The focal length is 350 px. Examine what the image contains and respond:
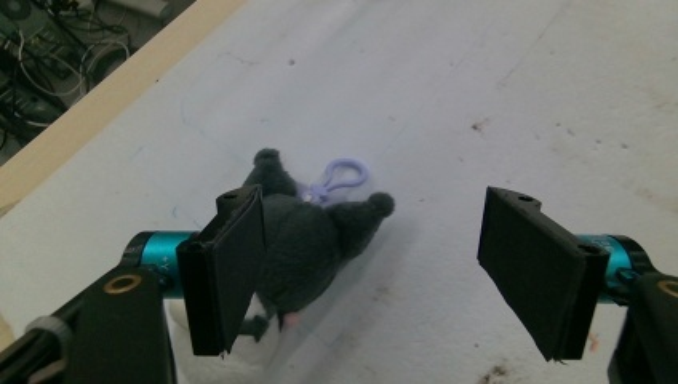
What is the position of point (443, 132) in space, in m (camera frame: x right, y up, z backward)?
(0.071, 0.041, -0.237)

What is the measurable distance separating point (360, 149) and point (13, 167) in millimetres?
308

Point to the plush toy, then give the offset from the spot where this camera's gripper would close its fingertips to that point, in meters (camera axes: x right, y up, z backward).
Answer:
[309,240], offset (-0.024, -0.016, -0.057)

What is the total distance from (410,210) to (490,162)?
2.40 inches

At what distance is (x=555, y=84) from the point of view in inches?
9.40

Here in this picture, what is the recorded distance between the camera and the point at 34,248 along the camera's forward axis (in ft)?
0.83

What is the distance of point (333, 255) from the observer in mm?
179

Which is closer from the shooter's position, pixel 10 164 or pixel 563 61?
pixel 563 61

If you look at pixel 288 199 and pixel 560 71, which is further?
pixel 560 71

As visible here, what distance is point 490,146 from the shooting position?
0.23 metres

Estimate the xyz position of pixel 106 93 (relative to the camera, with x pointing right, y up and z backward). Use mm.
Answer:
(-224, 95, -331)

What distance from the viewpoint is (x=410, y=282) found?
0.20 meters

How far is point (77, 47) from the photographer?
1301 millimetres

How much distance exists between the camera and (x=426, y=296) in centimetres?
19.6

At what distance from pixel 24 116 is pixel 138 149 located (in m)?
1.28

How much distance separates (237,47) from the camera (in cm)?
30.4

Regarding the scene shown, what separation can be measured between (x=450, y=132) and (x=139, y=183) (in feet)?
0.75

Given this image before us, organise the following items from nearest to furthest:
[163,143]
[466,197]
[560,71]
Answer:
[466,197], [560,71], [163,143]

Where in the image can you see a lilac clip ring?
(344,175)
